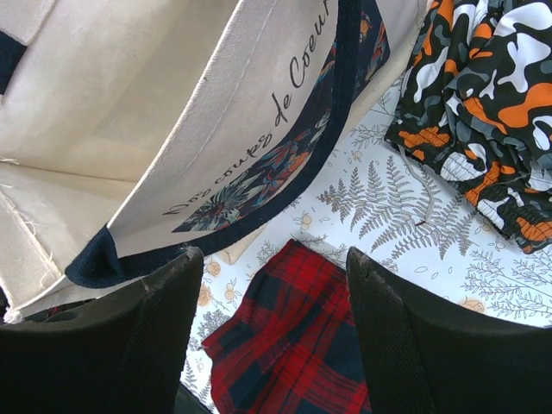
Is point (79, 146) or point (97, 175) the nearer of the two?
point (79, 146)

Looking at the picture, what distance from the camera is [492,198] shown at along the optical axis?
0.281 metres

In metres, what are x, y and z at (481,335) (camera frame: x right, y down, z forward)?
(0.031, 0.019, 0.051)

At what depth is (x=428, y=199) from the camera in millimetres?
335

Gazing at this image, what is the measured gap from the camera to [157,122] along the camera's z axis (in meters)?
0.352

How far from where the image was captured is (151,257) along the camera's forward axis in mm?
187

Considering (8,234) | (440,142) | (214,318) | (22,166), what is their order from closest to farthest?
1. (8,234)
2. (22,166)
3. (440,142)
4. (214,318)

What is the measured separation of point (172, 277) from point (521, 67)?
1.063ft

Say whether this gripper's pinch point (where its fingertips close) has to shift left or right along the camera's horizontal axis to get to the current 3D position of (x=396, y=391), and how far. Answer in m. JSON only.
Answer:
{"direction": "right", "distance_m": 0.032}

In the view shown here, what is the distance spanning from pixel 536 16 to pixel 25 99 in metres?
0.398

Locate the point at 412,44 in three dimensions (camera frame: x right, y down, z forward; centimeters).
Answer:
(13.4, -16.3, 32.9)

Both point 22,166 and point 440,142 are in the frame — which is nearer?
point 22,166

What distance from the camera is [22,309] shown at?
0.612 ft

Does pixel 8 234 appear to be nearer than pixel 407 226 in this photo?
Yes

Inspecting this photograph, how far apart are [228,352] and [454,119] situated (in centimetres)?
32.5

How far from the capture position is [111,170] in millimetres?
348

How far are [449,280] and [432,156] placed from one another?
4.79 inches

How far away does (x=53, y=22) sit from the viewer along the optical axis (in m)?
0.237

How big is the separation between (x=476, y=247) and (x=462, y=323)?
0.291m

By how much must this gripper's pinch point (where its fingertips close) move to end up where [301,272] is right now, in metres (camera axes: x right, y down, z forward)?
(0.027, 0.043, 0.192)

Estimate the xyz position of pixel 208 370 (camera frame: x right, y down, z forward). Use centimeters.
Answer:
(-8.6, 20.1, 42.5)

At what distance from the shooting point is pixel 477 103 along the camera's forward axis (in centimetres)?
28.7

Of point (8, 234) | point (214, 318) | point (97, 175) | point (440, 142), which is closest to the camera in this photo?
point (8, 234)

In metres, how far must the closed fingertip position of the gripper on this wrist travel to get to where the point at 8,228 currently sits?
0.178

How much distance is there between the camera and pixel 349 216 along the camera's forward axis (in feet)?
1.198

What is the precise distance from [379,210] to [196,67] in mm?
239

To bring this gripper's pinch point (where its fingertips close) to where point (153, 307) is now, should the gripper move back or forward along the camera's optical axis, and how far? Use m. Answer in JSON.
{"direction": "back", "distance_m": 0.059}
